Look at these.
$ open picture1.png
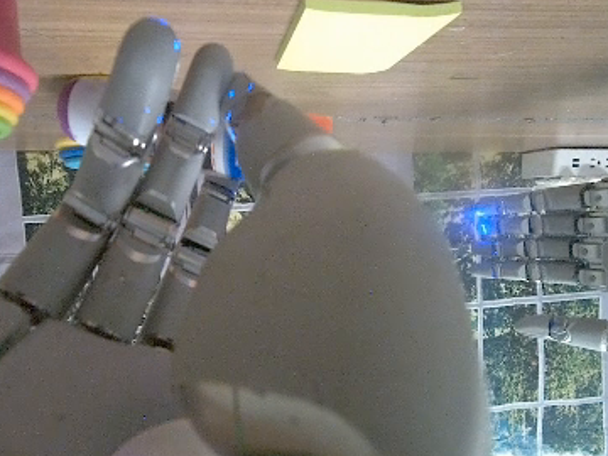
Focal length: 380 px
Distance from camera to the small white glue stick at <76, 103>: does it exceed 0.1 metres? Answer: Yes
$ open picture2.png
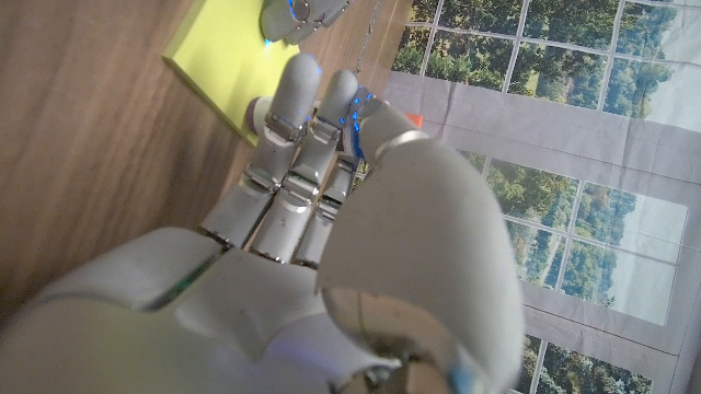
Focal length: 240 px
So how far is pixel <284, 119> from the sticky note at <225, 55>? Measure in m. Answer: 0.054
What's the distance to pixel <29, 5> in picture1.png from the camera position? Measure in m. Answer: 0.164
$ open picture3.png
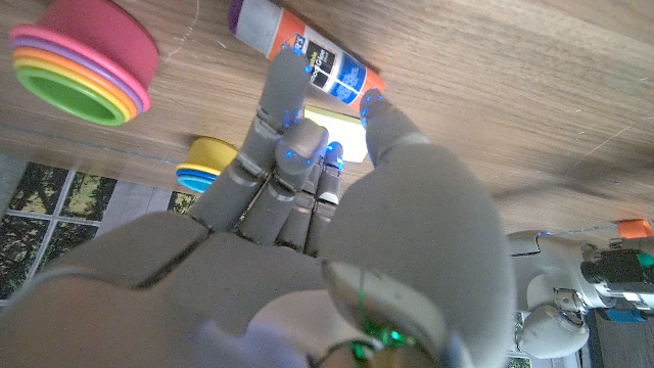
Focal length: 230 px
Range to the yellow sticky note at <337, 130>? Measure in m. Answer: 0.235
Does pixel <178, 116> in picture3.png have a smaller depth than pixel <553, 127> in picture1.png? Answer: Yes
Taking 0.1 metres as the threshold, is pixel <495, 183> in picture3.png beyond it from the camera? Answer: Yes
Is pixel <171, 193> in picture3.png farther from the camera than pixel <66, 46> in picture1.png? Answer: Yes
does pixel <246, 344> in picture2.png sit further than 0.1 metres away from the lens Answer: No
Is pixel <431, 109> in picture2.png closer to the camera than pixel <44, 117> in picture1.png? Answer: No
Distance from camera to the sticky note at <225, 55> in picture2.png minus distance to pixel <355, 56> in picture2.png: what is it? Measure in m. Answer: -0.203
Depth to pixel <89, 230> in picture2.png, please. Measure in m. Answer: 0.091
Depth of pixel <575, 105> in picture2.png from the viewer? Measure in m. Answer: 0.543
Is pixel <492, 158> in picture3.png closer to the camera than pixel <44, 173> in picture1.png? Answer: Yes
